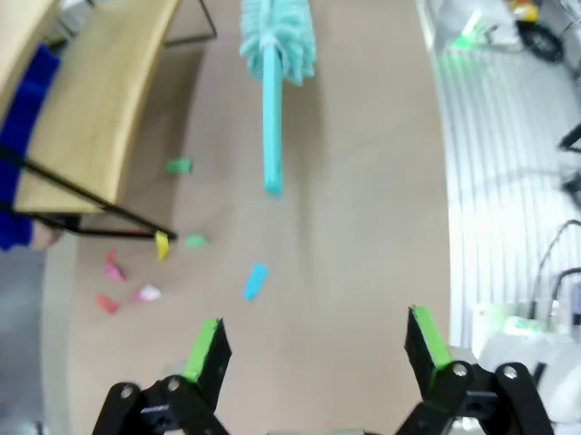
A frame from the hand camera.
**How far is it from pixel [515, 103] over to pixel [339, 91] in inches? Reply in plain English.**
Taking depth into account, pixel [515, 103] and pixel [339, 91] are 18.0 inches apart.

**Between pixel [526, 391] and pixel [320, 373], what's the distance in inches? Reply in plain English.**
The real-world distance between pixel [526, 391] and pixel [320, 373] is approximately 14.4 inches.

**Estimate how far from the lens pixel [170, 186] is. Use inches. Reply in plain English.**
Looking through the camera, pixel [170, 186] is about 19.3 inches away.

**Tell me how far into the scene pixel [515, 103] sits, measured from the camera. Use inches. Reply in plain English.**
From the viewpoint of this photo, pixel [515, 103] is 24.0 inches away.

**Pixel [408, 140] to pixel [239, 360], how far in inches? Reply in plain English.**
The segment joining pixel [408, 140] and pixel [239, 360] has a length of 15.7 inches.

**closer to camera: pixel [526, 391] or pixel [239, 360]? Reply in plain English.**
Depth-wise, of pixel [526, 391] and pixel [239, 360], the nearer is pixel [526, 391].

